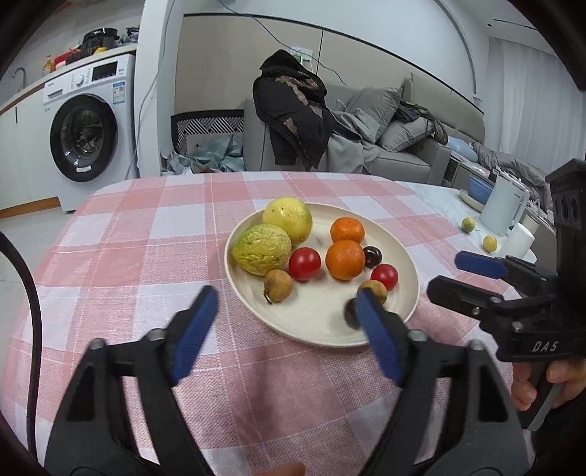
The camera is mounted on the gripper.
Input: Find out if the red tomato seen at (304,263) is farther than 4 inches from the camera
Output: Yes
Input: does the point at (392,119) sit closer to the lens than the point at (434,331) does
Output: No
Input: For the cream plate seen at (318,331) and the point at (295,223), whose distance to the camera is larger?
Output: The point at (295,223)
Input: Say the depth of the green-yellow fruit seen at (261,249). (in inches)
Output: About 7.5 inches
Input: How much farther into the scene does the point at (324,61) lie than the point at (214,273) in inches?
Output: About 46.0 inches
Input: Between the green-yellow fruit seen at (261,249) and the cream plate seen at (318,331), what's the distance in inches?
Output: About 3.3 inches
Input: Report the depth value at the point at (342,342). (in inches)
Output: About 6.4 inches
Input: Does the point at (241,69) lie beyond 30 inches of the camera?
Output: Yes
